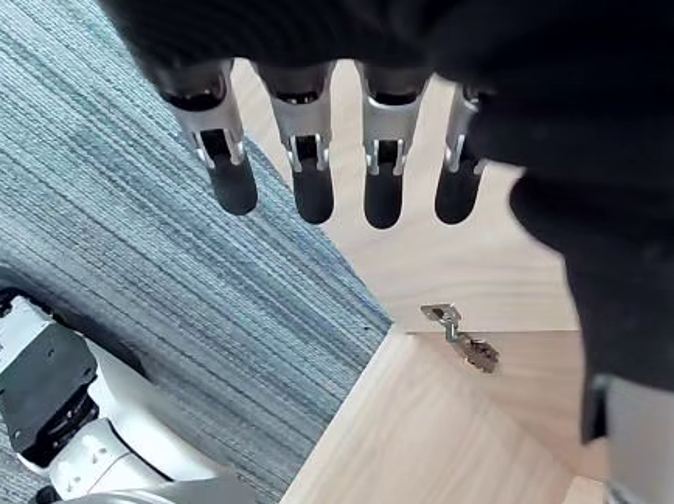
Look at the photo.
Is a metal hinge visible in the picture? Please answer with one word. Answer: Yes
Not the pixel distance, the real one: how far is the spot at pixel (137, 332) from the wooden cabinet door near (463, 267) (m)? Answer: 0.364
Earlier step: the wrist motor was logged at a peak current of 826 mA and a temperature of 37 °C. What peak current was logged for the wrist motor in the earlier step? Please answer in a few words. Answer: 826 mA
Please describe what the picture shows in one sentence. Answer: A robotic hand with black fingertips is held above a light wooden piece of furniture with a metal hinge, beside a blue-grey striped carpet and a white and dark mechanical part at the lower left.
